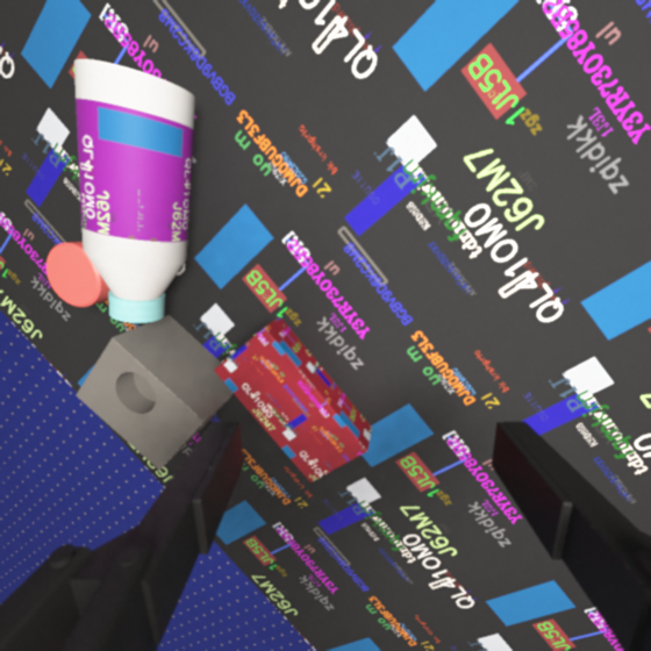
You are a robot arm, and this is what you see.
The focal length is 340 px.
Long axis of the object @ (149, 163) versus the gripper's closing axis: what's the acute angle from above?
~78 deg.
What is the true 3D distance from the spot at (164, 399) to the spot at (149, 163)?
~12.5 cm.
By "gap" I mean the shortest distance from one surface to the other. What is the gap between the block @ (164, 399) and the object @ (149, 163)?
~0.7 cm.
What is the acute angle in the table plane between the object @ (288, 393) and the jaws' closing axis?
~51 deg.
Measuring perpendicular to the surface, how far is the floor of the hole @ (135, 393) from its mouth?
~1.4 cm.
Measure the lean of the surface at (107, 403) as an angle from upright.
~90 deg.
